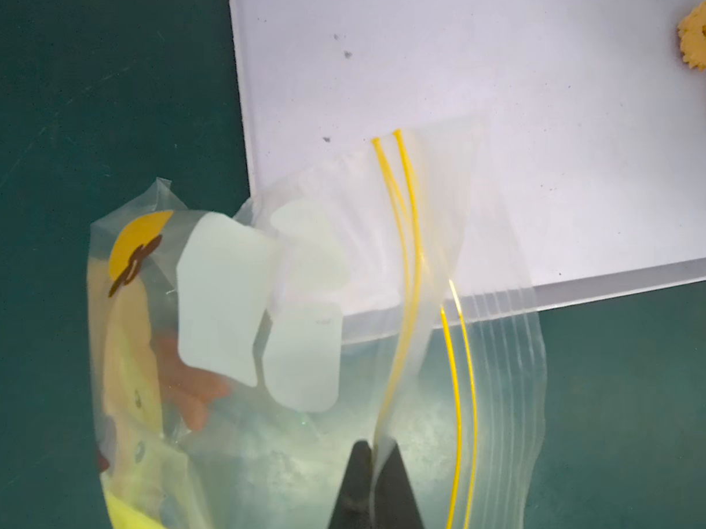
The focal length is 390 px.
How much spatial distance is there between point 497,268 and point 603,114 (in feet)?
0.402

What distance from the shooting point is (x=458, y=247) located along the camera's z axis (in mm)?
233

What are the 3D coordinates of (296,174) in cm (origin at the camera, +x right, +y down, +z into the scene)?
(-3.1, -4.7, 21.4)

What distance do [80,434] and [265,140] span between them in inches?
6.78

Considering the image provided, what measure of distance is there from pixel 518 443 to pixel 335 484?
126 mm

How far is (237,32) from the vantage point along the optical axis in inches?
7.78

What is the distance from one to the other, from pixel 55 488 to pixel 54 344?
0.071m

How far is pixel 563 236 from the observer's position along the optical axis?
25.2 centimetres

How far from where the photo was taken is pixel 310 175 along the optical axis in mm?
215

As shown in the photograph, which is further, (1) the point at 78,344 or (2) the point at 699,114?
(2) the point at 699,114

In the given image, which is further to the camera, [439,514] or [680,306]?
[680,306]

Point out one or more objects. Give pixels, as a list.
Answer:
- bag (502, 368)

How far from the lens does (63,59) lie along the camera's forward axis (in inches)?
7.45

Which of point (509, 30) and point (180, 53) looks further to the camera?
point (509, 30)

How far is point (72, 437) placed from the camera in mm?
212

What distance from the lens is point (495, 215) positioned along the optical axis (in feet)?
0.783

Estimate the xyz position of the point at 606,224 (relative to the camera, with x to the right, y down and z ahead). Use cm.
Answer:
(17.4, -2.6, 25.7)

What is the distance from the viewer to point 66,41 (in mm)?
188
